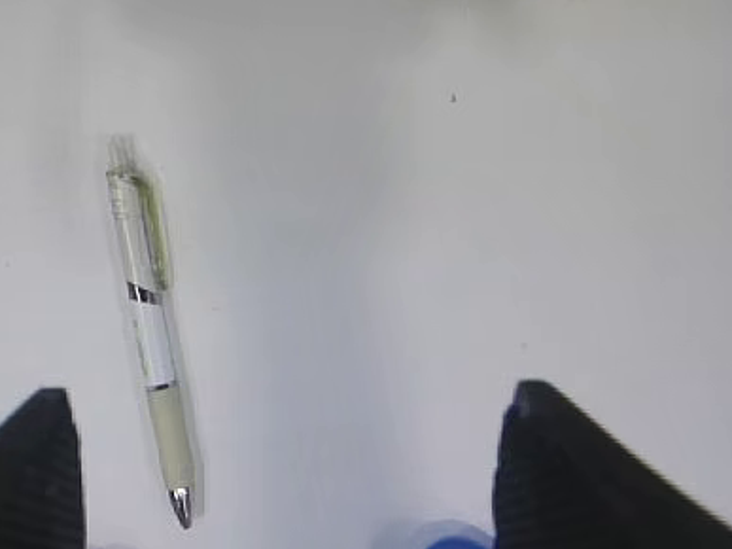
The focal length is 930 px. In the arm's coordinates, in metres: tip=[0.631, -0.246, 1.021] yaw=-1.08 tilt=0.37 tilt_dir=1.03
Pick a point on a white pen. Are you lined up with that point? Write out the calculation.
White pen: pixel (133, 205)
Going straight down, the gripper lands at: (391, 217)
Offset right in the picture ≈ -0.097 m
Offset up in the picture ≈ 0.004 m
Picture right, in the arm's axes = (cos(yaw), sin(yaw)) = (cos(-1.08), sin(-1.08)) = (0.471, -0.882)
Picture up, in the arm's axes = (-sin(yaw), cos(yaw)) = (0.882, 0.471)
Move = offset right · picture right + offset up · picture up = -0.097 · (0.471, -0.882) + 0.004 · (0.882, 0.471) = (-0.042, 0.087) m
Goal = tip + move = (0.631, -0.246) + (-0.042, 0.087) = (0.589, -0.159) m
Distance to move = √((-0.042)² + 0.087²) = 0.097 m
Lined up (within 0.02 m)? 0.097 ≥ 0.02, so no
